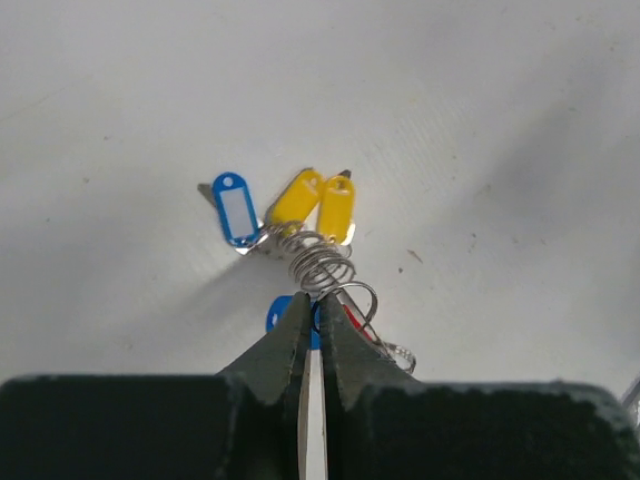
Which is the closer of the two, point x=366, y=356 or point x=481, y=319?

Closer: point x=366, y=356

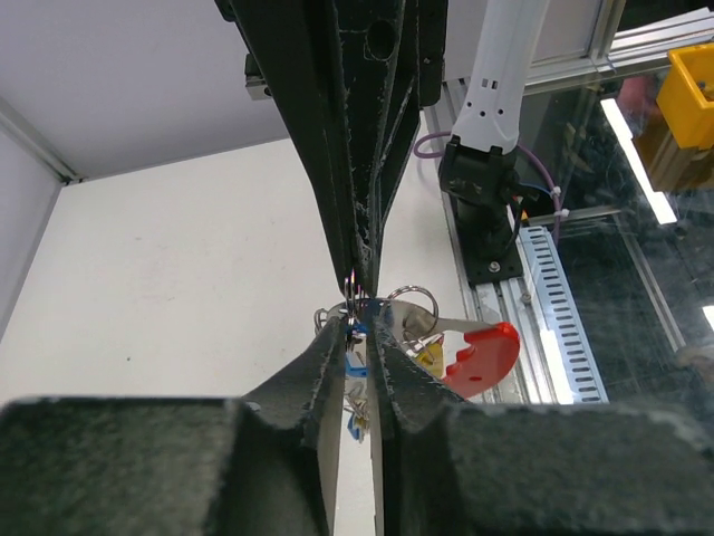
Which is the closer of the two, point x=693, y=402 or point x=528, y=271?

Closer: point x=693, y=402

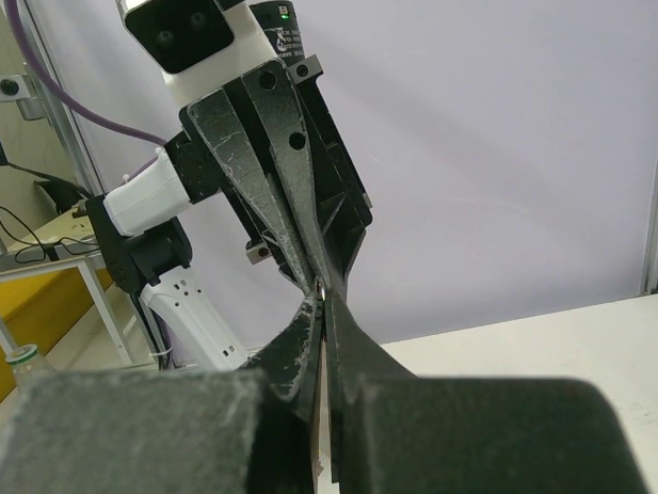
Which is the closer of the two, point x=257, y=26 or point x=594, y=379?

Closer: point x=257, y=26

